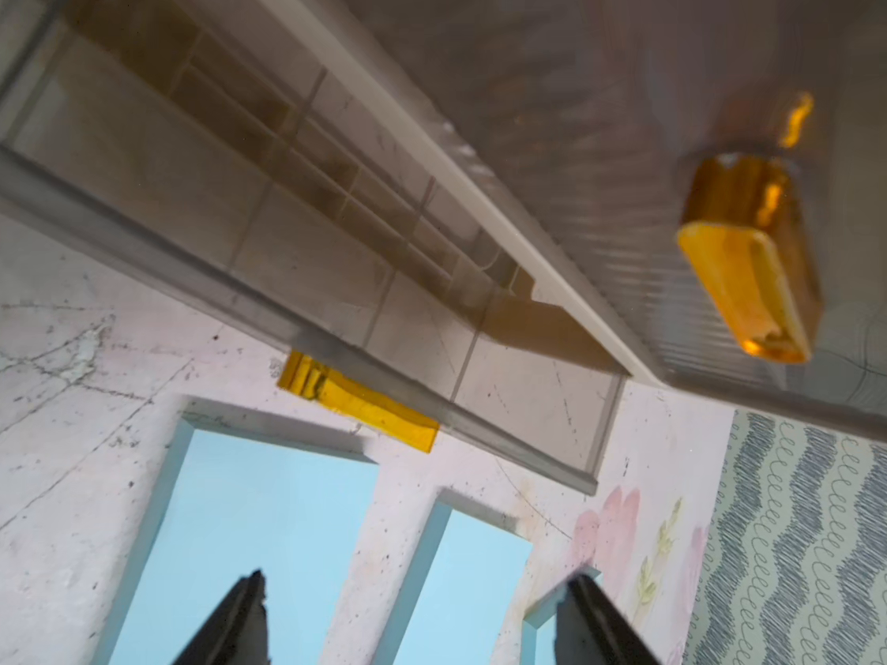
Projected onto the approach axis, the distance from the fingertips to the blue sticky note seen at (253, 503) comes to 6.2 cm.
For the fingers to line up with the blue sticky note seen at (253, 503), the hand should shift 5.1 cm to the left.
